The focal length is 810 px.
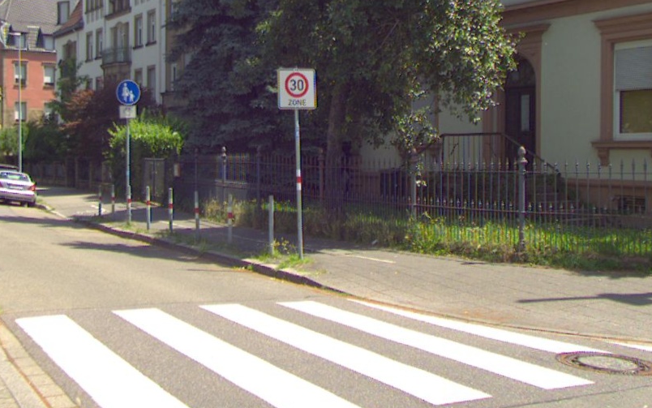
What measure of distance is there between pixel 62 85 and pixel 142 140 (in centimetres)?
2098

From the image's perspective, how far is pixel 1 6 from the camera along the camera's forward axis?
73.0 m

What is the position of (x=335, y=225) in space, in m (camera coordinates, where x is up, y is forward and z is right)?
(-0.40, 15.52, 0.15)

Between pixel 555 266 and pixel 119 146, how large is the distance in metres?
23.1

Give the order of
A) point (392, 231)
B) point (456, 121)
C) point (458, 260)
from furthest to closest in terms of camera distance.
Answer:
1. point (456, 121)
2. point (392, 231)
3. point (458, 260)

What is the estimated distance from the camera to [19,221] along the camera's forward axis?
67.2 ft

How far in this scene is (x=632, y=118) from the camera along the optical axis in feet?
59.2

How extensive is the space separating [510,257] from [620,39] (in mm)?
7717

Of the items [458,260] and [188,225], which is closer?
[458,260]

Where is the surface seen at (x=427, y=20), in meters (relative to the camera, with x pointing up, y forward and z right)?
(3.14, 14.53, 1.78)

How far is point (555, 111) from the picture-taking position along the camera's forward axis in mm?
19024

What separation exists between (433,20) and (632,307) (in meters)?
6.82

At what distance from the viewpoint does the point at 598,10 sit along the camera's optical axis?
18.1m

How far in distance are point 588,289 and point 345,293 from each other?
2.89 meters

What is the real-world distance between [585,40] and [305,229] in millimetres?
7522

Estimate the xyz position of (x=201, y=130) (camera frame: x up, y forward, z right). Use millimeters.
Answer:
(2065, 23039, -3619)

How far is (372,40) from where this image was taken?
14.7 meters

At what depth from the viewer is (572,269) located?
37.5 feet

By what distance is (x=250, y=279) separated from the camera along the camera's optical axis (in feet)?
36.2

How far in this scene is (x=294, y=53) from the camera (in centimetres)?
1677

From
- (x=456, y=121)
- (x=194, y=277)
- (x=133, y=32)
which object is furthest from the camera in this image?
(x=133, y=32)

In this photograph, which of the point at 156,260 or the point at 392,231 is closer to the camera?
the point at 156,260
